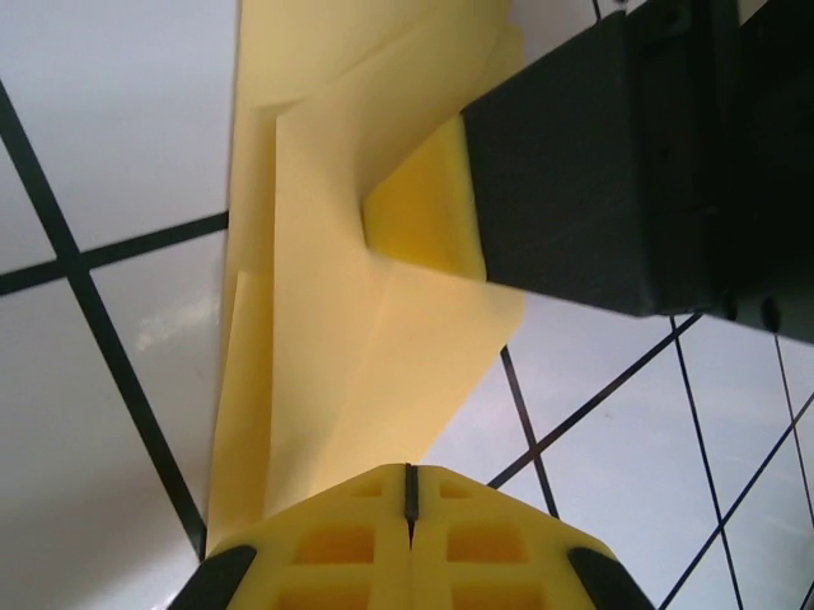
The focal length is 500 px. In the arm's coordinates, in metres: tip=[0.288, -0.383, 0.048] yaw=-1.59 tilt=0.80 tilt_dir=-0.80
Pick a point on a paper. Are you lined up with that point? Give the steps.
Paper: at (344, 318)
Going straight down, the gripper lands at: (321, 454)
Error right in the picture ≈ 0.005 m
Error up in the picture ≈ 0.033 m
Picture right, in the arm's axes = (cos(yaw), sin(yaw)) = (cos(-1.59), sin(-1.59)) = (-0.019, -1.000)
Picture up, in the arm's axes = (-sin(yaw), cos(yaw)) = (1.000, -0.019)
Move = error right · picture right + error up · picture up = 0.005 · (-0.019, -1.000) + 0.033 · (1.000, -0.019) = (0.033, -0.006) m
Goal = tip + move = (0.288, -0.383) + (0.033, -0.006) = (0.321, -0.389) m
Distance to move = √(0.033² + (-0.006)²) = 0.034 m
Lined up (within 0.02 m)? 0.034 ≥ 0.02, so no
